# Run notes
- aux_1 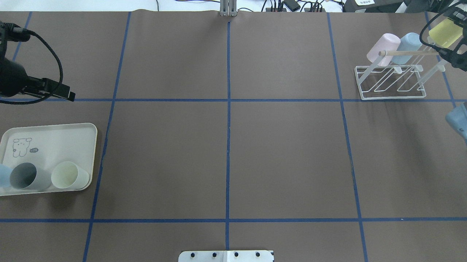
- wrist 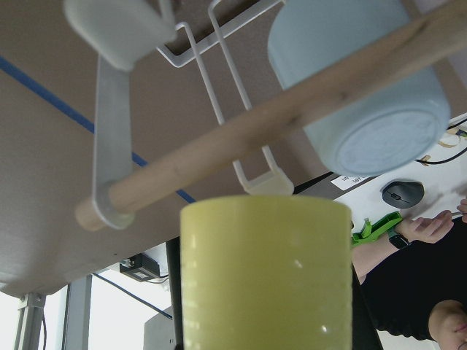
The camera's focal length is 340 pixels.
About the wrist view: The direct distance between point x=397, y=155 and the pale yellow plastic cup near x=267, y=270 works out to ten centimetres.
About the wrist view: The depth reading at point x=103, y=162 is thirteen centimetres.
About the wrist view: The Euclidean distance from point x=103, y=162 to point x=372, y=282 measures one hundred sixteen centimetres.
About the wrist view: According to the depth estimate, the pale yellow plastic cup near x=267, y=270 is nine centimetres from the camera.
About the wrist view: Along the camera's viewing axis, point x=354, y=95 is ten centimetres out.
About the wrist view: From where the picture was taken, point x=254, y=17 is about twenty-five centimetres away.
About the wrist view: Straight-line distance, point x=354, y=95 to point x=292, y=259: five centimetres.
